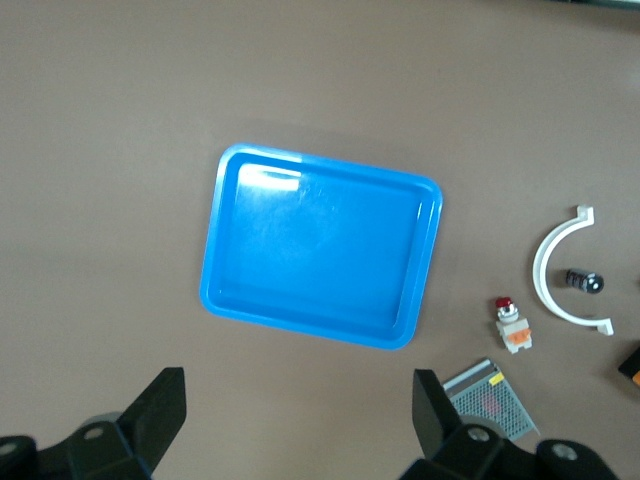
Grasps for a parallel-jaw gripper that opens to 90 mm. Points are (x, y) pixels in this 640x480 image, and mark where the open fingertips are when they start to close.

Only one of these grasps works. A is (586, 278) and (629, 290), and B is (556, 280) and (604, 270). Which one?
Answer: B

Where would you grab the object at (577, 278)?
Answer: [[575, 295], [587, 264]]

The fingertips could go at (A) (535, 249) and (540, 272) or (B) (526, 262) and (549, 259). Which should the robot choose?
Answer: B

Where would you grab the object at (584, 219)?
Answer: [[525, 281], [547, 277]]

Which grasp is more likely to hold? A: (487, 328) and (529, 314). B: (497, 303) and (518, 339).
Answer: A

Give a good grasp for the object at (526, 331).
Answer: [[490, 329], [526, 315]]

